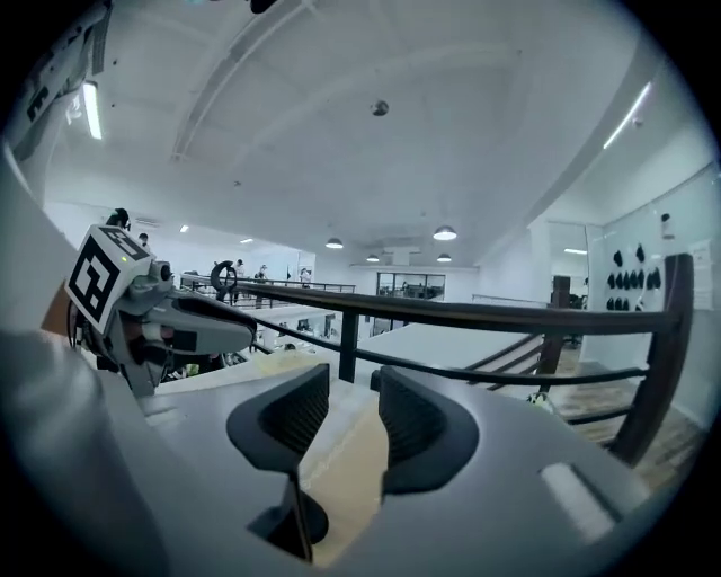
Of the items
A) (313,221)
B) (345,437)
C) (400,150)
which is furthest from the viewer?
(313,221)

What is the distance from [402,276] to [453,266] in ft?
6.528

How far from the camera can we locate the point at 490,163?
2.308 metres

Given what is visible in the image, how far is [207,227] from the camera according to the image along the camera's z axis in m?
3.497

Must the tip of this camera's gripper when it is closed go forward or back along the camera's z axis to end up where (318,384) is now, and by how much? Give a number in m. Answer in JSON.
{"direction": "back", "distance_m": 0.021}

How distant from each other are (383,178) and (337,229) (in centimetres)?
271.8

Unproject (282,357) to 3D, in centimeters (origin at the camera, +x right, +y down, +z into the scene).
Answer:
(-27.5, 27.2, 56.2)

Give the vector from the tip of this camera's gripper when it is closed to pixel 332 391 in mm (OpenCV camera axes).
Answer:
(-67, 273, 351)

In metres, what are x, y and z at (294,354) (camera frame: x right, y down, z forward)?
(-0.242, 0.273, 0.602)

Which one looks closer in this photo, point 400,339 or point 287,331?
point 287,331

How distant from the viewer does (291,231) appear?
5.269 meters

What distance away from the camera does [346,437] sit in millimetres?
289

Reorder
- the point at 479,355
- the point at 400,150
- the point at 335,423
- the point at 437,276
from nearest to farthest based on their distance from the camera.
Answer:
the point at 335,423
the point at 479,355
the point at 400,150
the point at 437,276

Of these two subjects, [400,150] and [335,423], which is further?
[400,150]

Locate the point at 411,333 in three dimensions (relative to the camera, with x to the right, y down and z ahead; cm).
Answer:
(66.1, 60.8, 197.7)

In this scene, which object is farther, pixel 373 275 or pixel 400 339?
pixel 373 275

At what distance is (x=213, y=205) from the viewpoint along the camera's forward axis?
322.1cm

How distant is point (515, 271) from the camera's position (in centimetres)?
267.0

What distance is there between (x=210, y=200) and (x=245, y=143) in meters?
1.723

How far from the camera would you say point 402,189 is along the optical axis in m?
3.602

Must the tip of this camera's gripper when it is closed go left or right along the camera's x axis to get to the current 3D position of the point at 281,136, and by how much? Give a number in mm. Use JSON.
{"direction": "left", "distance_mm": 1355}

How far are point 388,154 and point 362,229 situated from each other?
9.778 feet

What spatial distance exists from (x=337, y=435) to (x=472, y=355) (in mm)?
1943

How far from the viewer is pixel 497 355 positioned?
1.494 m

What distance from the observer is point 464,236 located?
4805 mm

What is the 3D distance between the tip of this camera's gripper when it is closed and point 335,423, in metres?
0.358

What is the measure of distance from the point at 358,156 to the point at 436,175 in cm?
162.6
